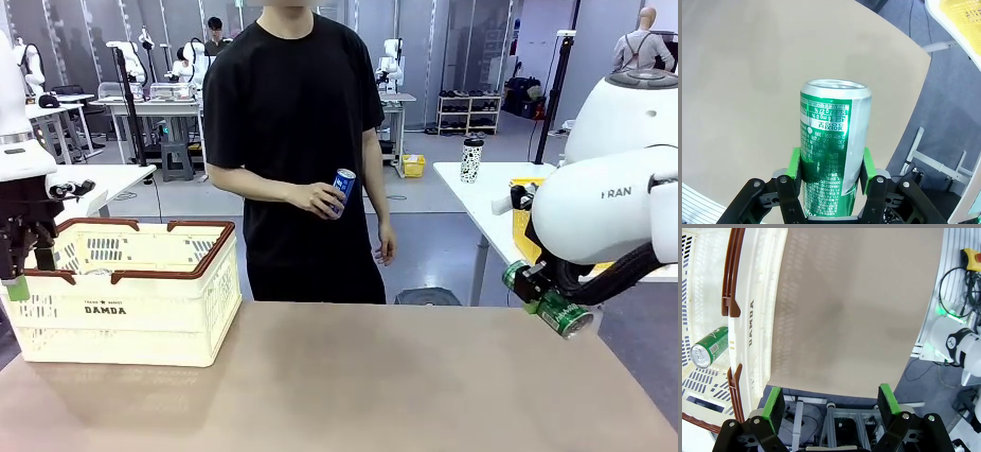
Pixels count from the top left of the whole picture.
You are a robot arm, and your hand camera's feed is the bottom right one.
Q1. What's the as-the-crow-flies distance from point 842,300 to the basket located at 757,312? Report lengths in mm. Just the number.
A1. 181

Q2. How far from the camera would you say point 941,241 is? Report lengths in mm. Just the number.
A2. 299

Q3. Find the depth of the basket located at 757,312. Report lengths in mm. Just the number.
A3. 251

